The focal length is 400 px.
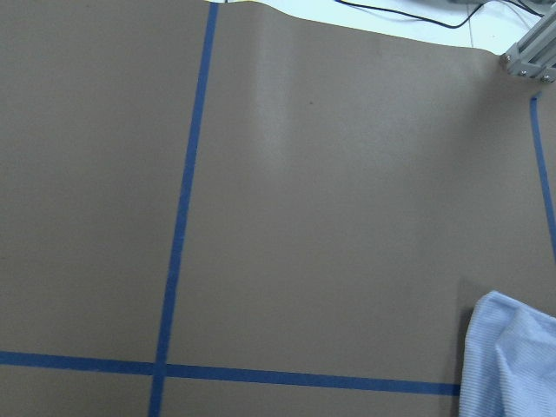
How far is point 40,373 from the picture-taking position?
0.322 m

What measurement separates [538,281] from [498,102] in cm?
21.5

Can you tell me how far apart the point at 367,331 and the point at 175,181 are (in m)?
0.230

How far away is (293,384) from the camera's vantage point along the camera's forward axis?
0.348 metres

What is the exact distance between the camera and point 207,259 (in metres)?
0.371

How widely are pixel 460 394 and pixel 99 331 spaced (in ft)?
1.062

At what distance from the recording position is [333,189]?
414 mm

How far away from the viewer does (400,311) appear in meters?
0.384

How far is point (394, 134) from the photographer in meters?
0.448

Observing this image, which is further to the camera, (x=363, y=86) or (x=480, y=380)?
(x=363, y=86)

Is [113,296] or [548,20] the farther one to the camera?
[548,20]

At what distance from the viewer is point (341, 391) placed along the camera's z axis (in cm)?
35.2

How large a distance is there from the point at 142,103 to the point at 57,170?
0.105 metres

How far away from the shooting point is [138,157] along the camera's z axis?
0.393 meters

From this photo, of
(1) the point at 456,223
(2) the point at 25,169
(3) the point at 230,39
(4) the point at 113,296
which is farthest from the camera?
(3) the point at 230,39

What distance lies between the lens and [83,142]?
389 mm

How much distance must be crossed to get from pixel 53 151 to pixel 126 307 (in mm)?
165

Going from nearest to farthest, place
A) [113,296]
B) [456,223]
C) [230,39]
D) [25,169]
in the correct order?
[113,296] → [25,169] → [456,223] → [230,39]

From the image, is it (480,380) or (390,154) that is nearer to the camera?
(480,380)

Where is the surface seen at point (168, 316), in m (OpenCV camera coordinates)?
(-0.095, 0.092, 0.350)

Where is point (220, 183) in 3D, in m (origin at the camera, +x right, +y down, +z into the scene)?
(-0.057, -0.027, 0.397)

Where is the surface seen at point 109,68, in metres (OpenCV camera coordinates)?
(-0.175, -0.148, 0.420)

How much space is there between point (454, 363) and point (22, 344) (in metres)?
0.378
